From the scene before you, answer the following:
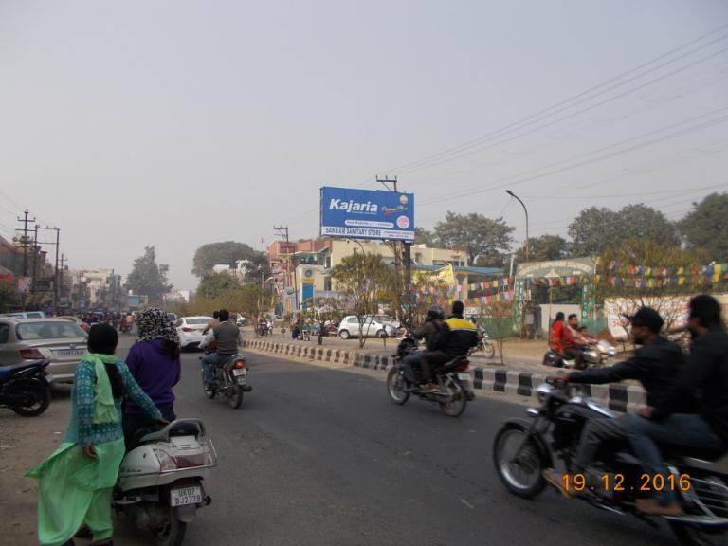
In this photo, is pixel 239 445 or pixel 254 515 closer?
pixel 254 515

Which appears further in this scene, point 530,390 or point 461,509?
point 530,390

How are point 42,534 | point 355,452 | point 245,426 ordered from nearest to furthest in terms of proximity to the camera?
point 42,534 → point 355,452 → point 245,426

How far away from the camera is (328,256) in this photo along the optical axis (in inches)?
2379

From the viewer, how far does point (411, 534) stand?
13.7 ft

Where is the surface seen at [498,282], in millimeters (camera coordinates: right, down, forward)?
(5994, 402, 25281)

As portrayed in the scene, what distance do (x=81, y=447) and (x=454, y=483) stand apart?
3.30m

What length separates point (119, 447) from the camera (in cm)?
368

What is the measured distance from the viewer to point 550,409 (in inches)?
185

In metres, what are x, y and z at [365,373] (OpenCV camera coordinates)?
(0.04, 2.72, 15.40)

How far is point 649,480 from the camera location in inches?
150

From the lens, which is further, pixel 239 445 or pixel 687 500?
pixel 239 445

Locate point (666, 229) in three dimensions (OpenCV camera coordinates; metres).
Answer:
(28.96, -4.12, 54.09)

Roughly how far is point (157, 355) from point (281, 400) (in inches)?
246

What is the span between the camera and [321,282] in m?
56.8

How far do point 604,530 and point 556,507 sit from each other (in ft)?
1.73

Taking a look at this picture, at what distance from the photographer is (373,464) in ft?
19.8

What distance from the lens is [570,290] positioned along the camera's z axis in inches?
1759

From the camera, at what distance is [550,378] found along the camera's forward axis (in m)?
4.76

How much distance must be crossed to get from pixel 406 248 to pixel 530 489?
87.0 feet

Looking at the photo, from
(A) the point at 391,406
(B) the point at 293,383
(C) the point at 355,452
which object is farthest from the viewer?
(B) the point at 293,383

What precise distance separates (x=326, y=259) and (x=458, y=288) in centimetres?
3443

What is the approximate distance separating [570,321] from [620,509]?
10810mm
